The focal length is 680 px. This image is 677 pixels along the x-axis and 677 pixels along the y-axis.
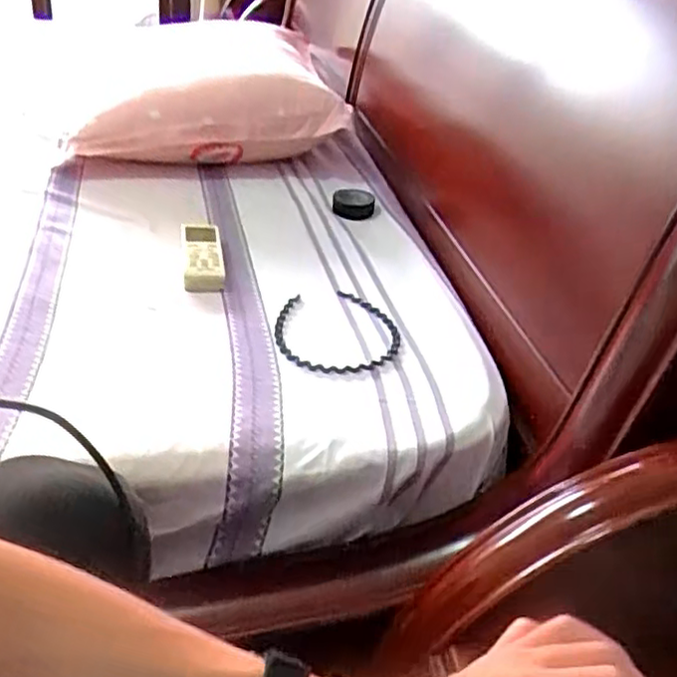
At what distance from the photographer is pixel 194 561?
1.763 ft

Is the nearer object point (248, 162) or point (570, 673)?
point (570, 673)

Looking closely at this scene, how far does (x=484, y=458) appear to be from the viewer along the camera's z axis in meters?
0.579

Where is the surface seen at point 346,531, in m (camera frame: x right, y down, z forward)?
(0.007, 0.163, 0.575)

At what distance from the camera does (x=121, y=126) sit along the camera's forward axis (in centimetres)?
109.0

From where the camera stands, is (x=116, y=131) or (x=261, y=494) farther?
(x=116, y=131)

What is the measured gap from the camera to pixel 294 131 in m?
1.054

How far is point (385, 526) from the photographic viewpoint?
1.876 feet

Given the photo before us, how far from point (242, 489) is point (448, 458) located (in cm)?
16.9

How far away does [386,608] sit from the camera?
0.518 m

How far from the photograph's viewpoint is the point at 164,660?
314 millimetres

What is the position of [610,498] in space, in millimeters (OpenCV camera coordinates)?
(172, 101, 430)

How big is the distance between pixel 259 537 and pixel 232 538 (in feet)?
0.069

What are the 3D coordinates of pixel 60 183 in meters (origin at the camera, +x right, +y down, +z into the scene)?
(-0.372, -0.207, 0.910)

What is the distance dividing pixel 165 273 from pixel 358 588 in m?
0.385

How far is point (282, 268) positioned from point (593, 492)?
1.502 ft

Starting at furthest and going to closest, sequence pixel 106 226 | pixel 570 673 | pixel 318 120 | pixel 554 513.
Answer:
pixel 318 120, pixel 106 226, pixel 554 513, pixel 570 673

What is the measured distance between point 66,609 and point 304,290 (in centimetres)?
48.6

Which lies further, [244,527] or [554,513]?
[244,527]

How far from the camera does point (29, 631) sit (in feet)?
0.971

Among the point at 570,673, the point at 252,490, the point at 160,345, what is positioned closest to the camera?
the point at 570,673

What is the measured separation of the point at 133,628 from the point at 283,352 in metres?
0.340

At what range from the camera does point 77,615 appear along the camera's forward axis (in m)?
0.306
